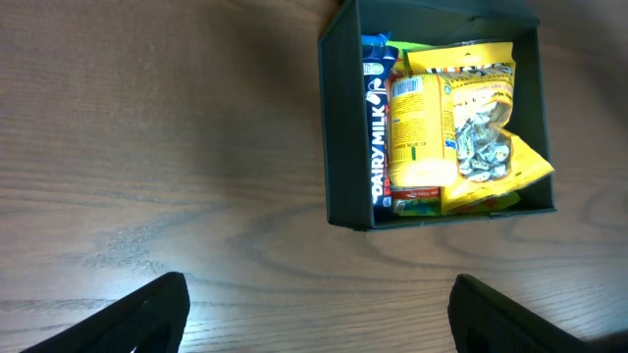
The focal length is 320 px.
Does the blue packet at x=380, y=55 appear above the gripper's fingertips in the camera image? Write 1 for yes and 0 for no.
1
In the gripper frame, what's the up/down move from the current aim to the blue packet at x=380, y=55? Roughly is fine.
Up: 2 inches
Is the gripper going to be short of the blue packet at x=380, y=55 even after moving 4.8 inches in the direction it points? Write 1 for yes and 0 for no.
1
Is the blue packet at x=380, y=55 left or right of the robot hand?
Right
